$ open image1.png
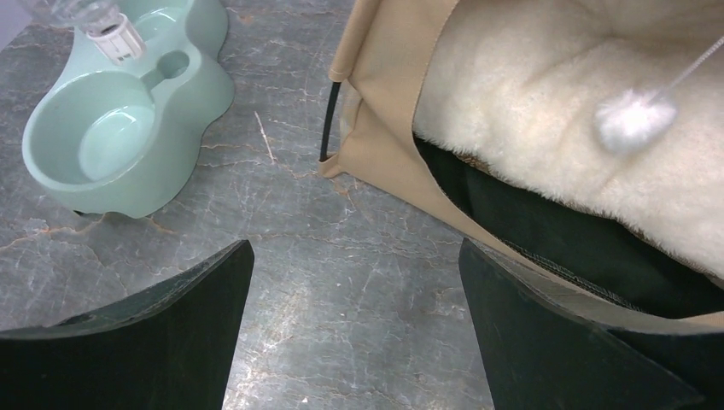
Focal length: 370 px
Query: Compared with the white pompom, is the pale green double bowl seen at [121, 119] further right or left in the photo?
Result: Left.
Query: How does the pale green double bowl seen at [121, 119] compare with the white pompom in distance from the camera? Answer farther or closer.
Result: Farther.
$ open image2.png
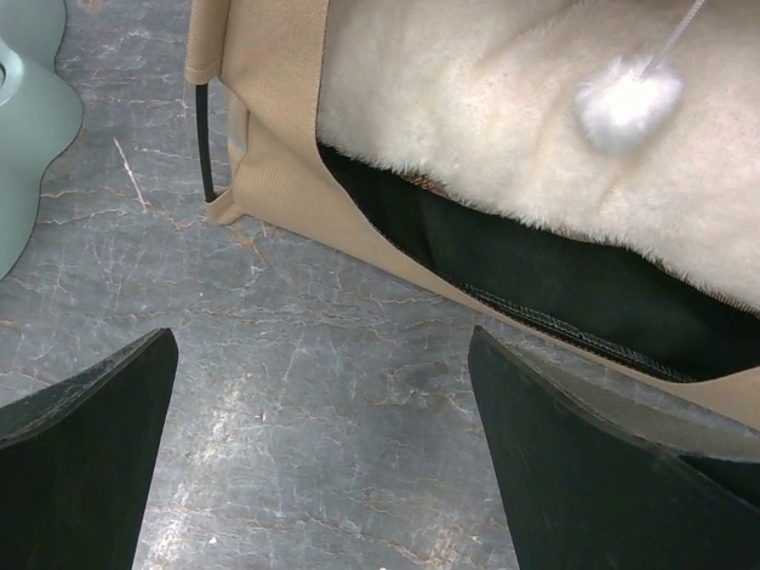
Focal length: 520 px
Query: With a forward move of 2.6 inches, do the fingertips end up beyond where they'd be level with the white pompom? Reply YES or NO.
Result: NO.
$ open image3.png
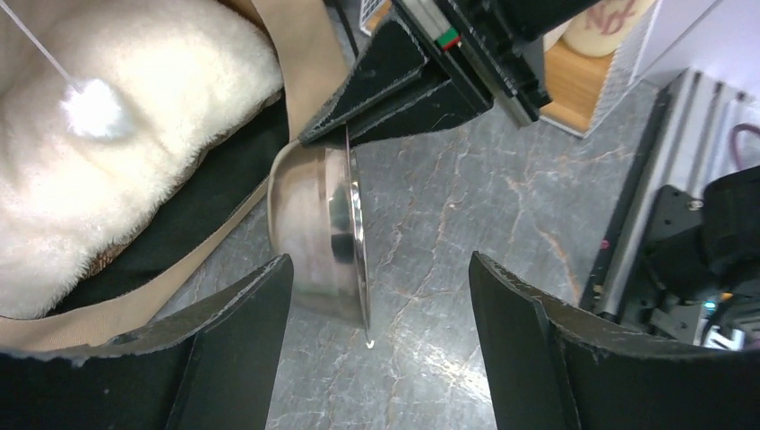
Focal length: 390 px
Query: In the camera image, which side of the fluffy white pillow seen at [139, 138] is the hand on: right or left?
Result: Right.
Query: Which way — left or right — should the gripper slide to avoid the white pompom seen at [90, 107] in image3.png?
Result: Right.
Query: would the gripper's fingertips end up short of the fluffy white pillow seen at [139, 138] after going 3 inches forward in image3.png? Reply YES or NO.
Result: YES.
